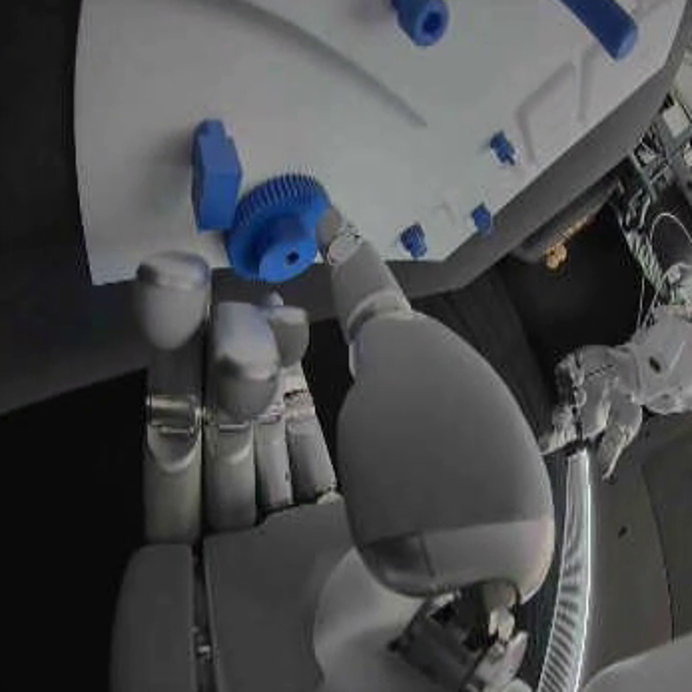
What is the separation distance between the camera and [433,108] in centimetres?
10.4

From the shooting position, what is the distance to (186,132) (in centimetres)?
7.1

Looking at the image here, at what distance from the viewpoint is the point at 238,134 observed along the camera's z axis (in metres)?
0.083

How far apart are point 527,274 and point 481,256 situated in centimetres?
240.9

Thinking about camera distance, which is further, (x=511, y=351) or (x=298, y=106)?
(x=511, y=351)

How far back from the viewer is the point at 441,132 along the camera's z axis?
0.434 ft

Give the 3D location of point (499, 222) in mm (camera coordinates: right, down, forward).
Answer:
(238, -153, 360)

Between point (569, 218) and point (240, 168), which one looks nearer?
point (240, 168)

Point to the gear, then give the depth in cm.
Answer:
(280, 226), 11.8 cm

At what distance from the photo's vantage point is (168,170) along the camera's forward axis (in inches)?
3.06

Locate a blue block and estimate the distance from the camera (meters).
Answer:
(216,174), 0.065 meters

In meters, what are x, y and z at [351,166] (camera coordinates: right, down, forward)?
(0.003, -0.075, 0.128)

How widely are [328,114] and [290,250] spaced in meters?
0.054

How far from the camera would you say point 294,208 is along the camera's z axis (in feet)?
0.387

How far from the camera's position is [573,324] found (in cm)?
204.3

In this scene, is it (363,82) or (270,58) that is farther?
(363,82)

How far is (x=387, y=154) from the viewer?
0.432 feet

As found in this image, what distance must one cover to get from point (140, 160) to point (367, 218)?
143 mm

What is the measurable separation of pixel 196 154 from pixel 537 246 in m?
1.510
